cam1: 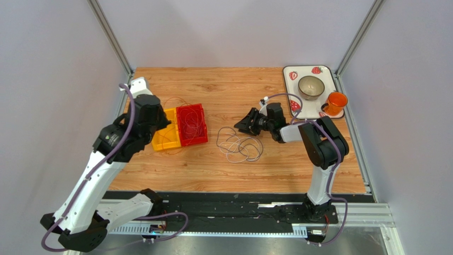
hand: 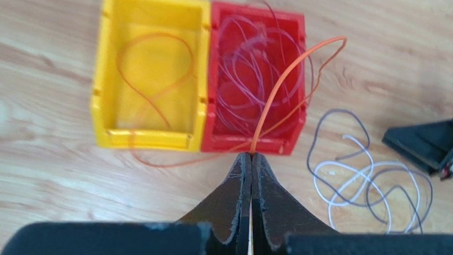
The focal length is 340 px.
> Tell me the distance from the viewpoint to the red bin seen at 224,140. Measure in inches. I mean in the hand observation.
About 16.6 in from the camera.
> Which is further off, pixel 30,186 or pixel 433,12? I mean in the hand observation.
It's pixel 433,12.
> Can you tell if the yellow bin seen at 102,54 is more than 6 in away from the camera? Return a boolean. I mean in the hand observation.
true
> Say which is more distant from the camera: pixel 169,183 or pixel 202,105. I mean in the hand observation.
Pixel 169,183 is deeper.
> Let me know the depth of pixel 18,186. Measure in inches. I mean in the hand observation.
Roughly 16.4 in from the viewpoint.
